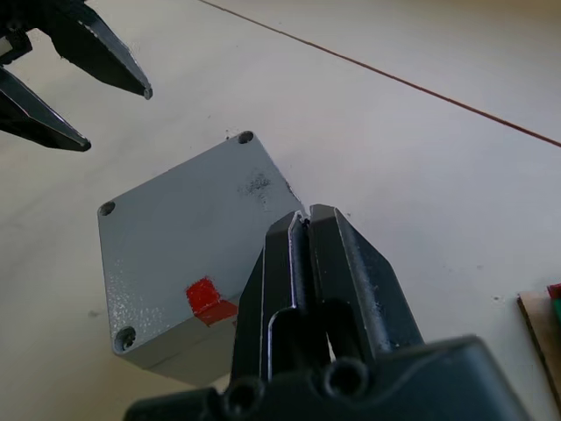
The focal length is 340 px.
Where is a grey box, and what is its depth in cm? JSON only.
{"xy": [191, 225], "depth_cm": 12.2}
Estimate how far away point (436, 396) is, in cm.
4.6
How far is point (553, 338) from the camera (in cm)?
12.1
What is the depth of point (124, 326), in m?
0.11
